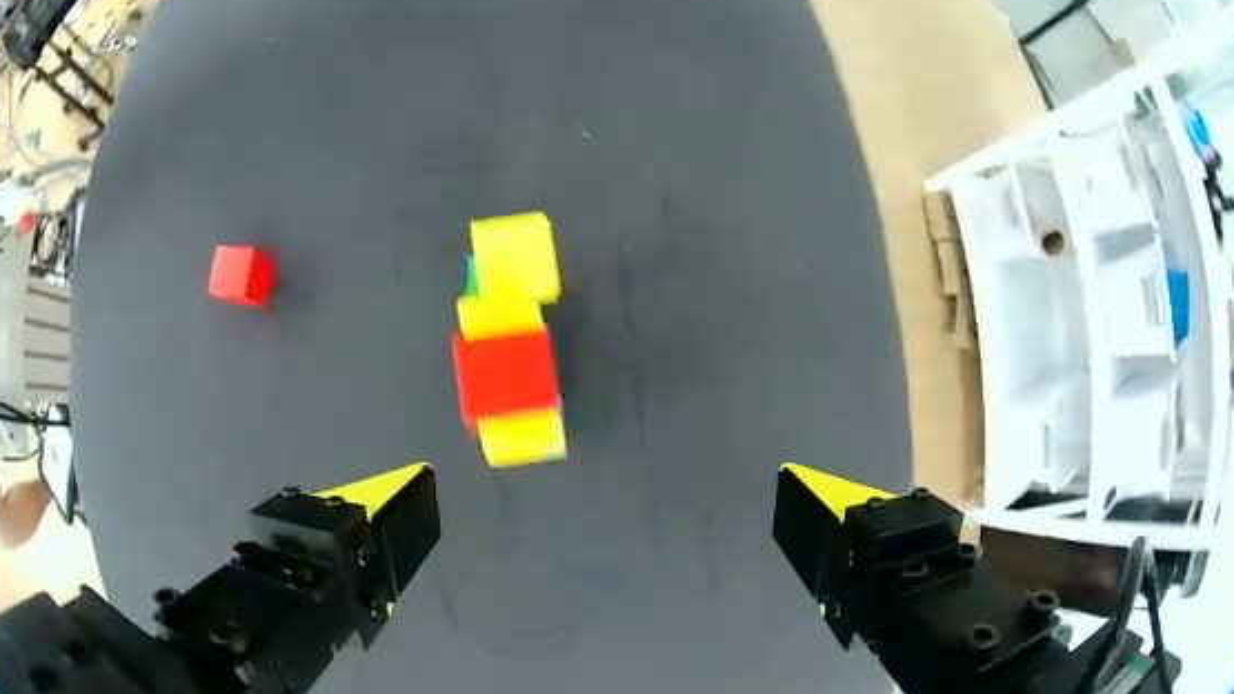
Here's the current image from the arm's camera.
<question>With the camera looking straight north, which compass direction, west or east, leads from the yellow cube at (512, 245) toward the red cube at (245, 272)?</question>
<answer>west</answer>
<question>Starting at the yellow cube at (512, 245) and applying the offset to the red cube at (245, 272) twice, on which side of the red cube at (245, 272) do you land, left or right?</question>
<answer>left</answer>
